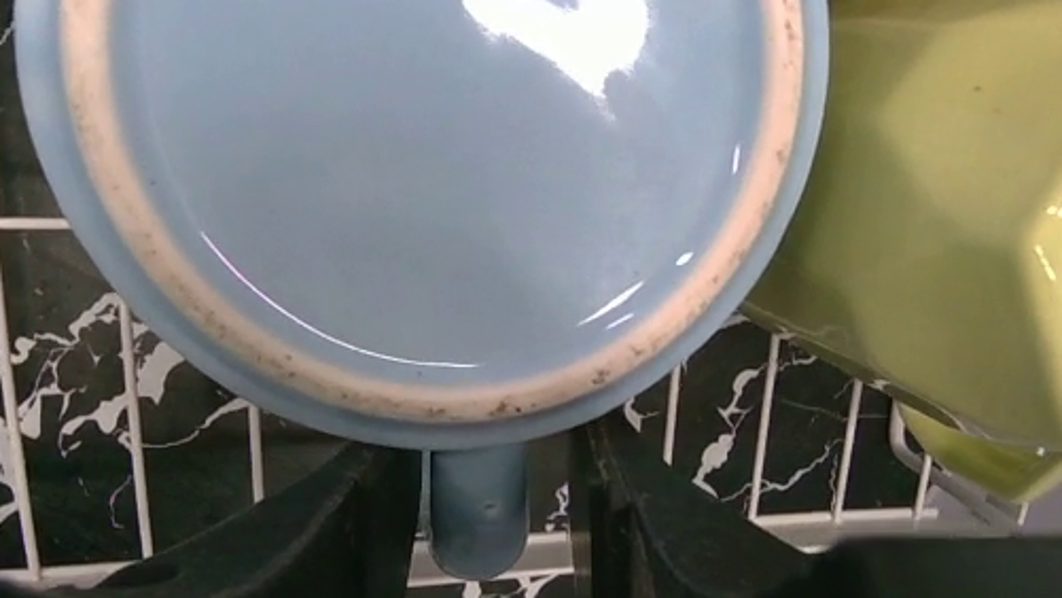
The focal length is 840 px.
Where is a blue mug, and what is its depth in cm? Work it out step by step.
Position in the image: (425, 109)
Endpoints: (56, 191), (800, 191)
Size in the image = 800 - 56 = 744 px
Actual size ≈ 8.8 cm
Distance = focal length × actual size / size in the image = 840 × 8.8 / 744 = 9.9 cm
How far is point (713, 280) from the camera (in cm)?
10.4
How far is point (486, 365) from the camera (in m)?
0.101
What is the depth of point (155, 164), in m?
0.091
